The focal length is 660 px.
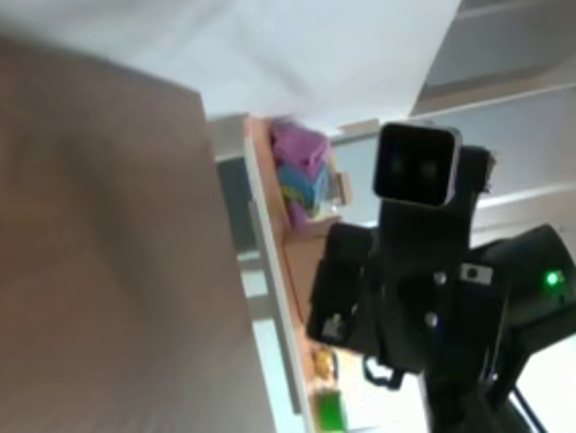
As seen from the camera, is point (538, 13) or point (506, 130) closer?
point (538, 13)

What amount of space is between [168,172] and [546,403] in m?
3.449

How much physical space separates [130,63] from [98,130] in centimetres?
12.0

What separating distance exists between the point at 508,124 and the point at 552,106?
25.3cm

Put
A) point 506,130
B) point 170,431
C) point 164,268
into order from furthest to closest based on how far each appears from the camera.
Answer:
point 506,130, point 164,268, point 170,431

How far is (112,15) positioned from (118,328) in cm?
24.9

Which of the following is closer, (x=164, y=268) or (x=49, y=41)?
(x=49, y=41)

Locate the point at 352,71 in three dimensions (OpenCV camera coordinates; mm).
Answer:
(111, -244, 1130)

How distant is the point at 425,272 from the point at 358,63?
0.780m

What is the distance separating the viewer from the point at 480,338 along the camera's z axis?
0.332 metres

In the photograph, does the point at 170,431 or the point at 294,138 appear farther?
the point at 294,138

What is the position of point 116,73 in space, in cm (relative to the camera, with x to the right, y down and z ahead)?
(-16.9, -14.0, 66.4)

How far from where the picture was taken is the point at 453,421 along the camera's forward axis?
0.386m

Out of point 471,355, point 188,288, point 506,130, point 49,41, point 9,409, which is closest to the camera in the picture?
point 471,355

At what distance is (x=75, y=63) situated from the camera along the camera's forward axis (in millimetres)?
575

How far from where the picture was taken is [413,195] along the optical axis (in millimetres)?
353

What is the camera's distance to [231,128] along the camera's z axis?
1349 mm

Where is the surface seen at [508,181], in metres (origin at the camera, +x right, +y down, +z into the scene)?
(1.222, -0.193, 3.621)

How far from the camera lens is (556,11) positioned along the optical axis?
2930mm

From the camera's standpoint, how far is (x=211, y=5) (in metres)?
0.563

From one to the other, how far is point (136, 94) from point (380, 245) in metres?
0.451

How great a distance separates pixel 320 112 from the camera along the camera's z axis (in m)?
1.583

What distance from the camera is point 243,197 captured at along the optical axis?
1.380 meters
